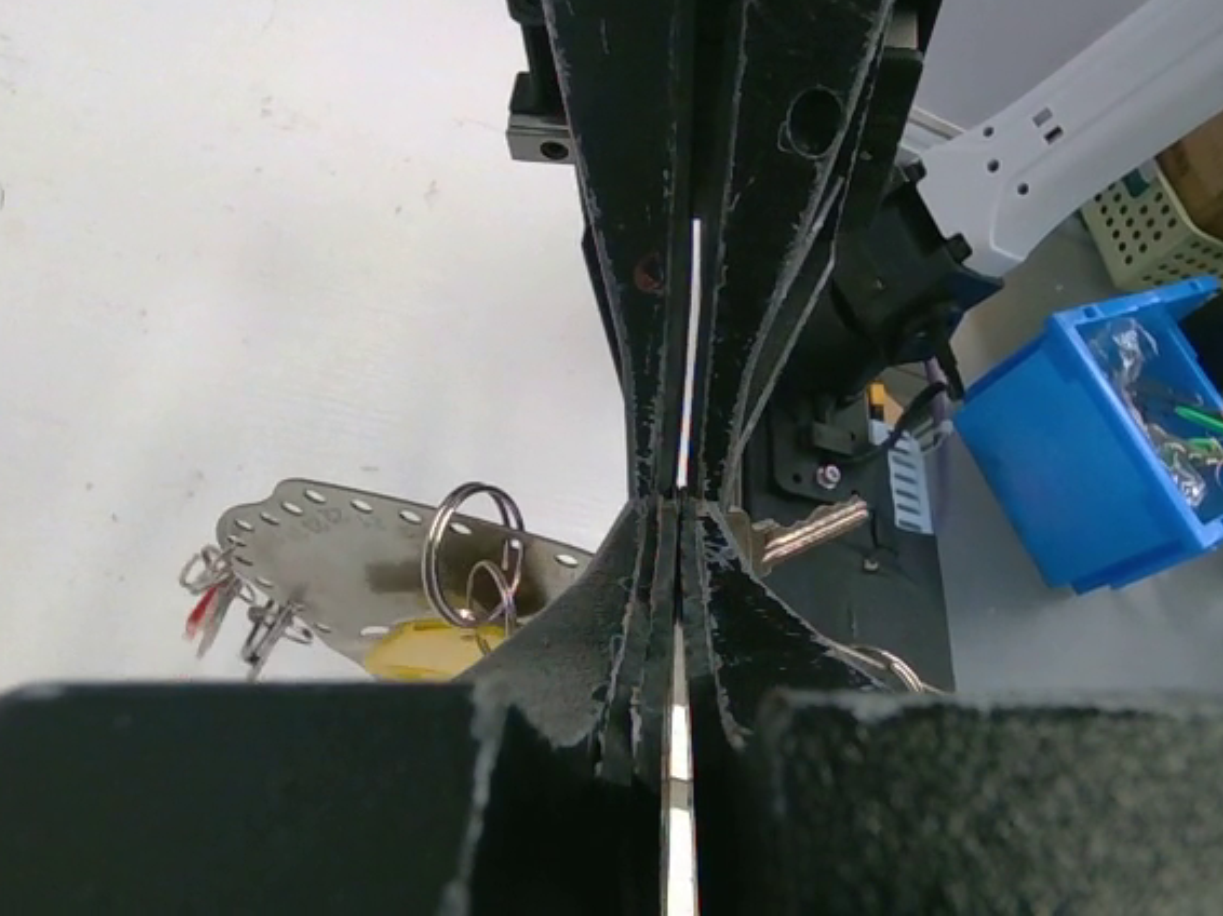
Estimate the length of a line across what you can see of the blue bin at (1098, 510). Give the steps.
Actual size ≈ 15.0 cm
Opposite edges: (1059, 313), (1203, 552)
Size in pixels = √((1203 - 1059)² + (552 - 313)²) = 279 px
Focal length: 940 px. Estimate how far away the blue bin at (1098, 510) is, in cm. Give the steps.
Distance = focal length · actual size / size in pixels = 940 · 15.0 / 279 = 50.5 cm
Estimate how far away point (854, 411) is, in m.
0.577
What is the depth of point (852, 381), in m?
0.556
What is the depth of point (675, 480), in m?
0.152
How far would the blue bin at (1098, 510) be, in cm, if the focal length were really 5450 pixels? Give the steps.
Distance = focal length · actual size / size in pixels = 5450 · 15.0 / 279 = 293.0 cm
